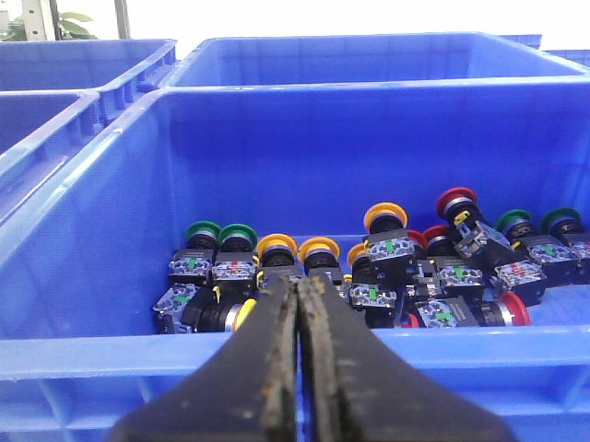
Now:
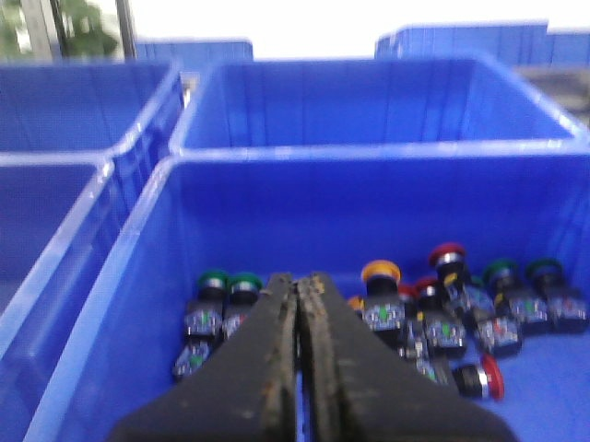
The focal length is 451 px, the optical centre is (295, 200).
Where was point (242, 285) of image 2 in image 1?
[235, 234]
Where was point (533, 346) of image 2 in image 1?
[557, 294]
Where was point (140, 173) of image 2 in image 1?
hidden
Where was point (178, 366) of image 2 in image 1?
[160, 304]
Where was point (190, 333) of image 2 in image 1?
[175, 275]
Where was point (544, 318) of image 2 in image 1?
[567, 259]
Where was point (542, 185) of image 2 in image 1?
[556, 121]
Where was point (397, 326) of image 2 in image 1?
[406, 256]
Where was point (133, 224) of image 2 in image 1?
[110, 132]
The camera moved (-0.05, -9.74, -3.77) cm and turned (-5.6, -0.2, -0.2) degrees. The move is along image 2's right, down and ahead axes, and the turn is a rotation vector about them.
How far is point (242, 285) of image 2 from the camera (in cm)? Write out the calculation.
Same point in image 1: (235, 234)
Lens distortion: small
Without the rotation = (235, 234) rotated by (5.6, 0.2, 0.2) degrees = (237, 190)
Disparity in y = 190 - 285 = -95 px
Pixels from centre = 190 - 200 = -10 px
Depth = (focal length * move down - pixels from centre * move ahead) / disparity = (451 * (-9.74) - (-10) * (-3.77)) / (-95) = (-4392.74 - 37.7) / (-95) = -4430.44 / (-95) = 46.6 cm
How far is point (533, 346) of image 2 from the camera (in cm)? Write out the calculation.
Same point in image 1: (557, 294)
Lens distortion: small
Without the rotation = (557, 294) rotated by (5.6, 0.2, 0.2) degrees = (555, 250)
Disparity in y = 250 - 346 = -96 px
Pixels from centre = 250 - 200 = 50 px
Depth = (focal length * move down - pixels from centre * move ahead) / disparity = (451 * (-9.74) - 50 * (-3.77)) / (-96) = (-4392.74 - (-188.5)) / (-96) = -4204.24 / (-96) = 43.8 cm
